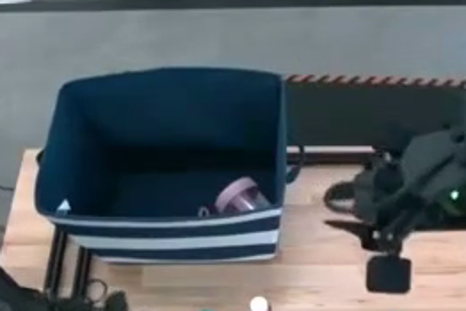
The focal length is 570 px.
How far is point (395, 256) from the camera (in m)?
0.594
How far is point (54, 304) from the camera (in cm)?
92.3
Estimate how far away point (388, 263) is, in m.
0.586
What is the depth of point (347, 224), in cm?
63.5
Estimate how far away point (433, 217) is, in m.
0.562
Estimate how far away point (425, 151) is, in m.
0.492
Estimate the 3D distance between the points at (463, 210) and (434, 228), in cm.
6.6
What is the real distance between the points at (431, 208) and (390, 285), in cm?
8.9
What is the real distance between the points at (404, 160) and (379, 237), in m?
0.136
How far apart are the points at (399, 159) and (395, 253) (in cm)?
10.3
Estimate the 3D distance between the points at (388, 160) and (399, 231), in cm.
11.4
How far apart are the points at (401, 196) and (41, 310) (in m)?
0.623
